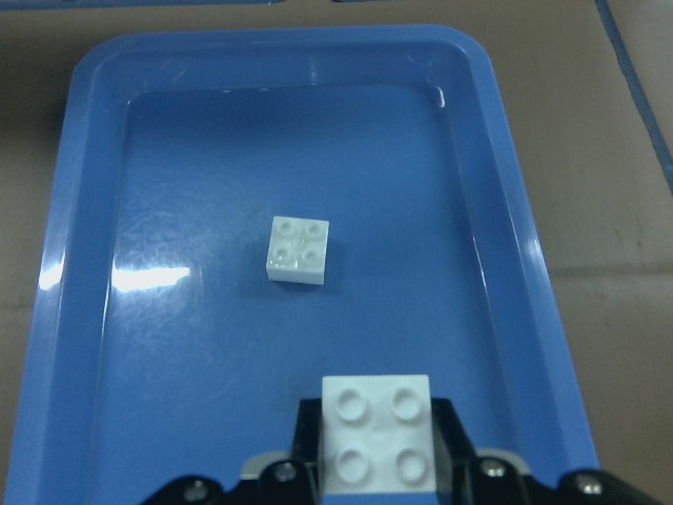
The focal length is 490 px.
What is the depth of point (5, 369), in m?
0.259
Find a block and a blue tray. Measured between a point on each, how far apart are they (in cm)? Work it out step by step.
Block: at (376, 416), depth ~ 14.3 cm
Blue tray: at (174, 362), depth ~ 26.2 cm
Offset in the image plane ~ 10.0 cm
Depth offset = 26.2 - 14.3 = 11.9 cm
Total distance = sqrt(offset in the image plane**2 + depth offset**2) = sqrt(10.0**2 + 11.9**2) = 15.5 cm
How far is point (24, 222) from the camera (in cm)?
29.4
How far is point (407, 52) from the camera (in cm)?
32.5
